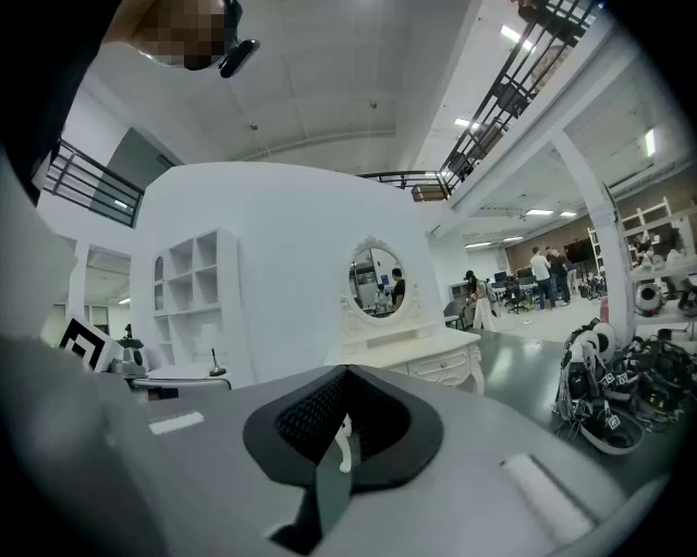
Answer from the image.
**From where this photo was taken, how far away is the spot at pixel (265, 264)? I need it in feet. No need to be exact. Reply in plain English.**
The spot at pixel (265, 264) sits about 4 feet away.

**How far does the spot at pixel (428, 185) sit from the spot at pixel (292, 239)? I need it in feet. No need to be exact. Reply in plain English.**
About 11 feet.

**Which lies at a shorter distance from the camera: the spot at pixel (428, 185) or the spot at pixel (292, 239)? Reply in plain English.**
Going with the spot at pixel (292, 239).

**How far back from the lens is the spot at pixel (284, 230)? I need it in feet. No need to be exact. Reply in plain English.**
4 feet.

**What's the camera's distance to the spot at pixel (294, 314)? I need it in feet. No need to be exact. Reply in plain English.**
Roughly 4 feet.

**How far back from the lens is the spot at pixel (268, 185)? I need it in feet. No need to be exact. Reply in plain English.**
5 feet, roughly.

